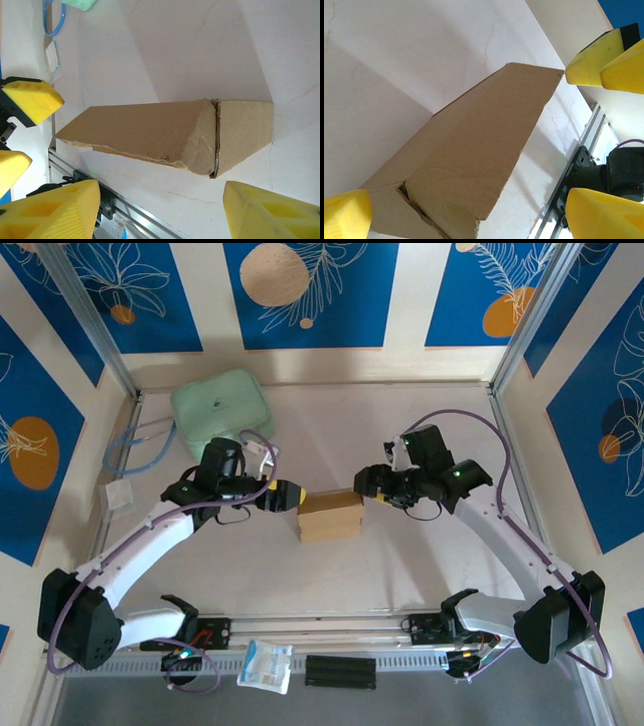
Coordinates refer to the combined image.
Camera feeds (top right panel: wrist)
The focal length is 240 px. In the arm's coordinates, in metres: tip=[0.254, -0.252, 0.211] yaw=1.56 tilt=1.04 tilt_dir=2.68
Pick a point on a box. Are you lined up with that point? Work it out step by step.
Box: at (476, 162)
Where the gripper would land if lowered vertically: (434, 205)
Gap right in the picture ≈ 0.019 m
Gap up in the picture ≈ 0.022 m
Picture right, in the arm's axes = (cos(yaw), sin(yaw)) = (cos(1.56), sin(1.56)) = (0.011, 1.000)
Picture up, in the arm's axes = (-sin(yaw), cos(yaw)) = (-1.000, 0.011)
Move = gap right × picture right + gap up × picture up = 0.019 × (0.011, 1.000) + 0.022 × (-1.000, 0.011) = (-0.022, 0.019) m
Goal = tip + move = (0.254, -0.252) + (-0.022, 0.019) = (0.232, -0.233) m
Distance to move = √((-0.022)² + 0.019²) = 0.029 m
Lined up (within 0.02 m)? 0.029 ≥ 0.02, so no
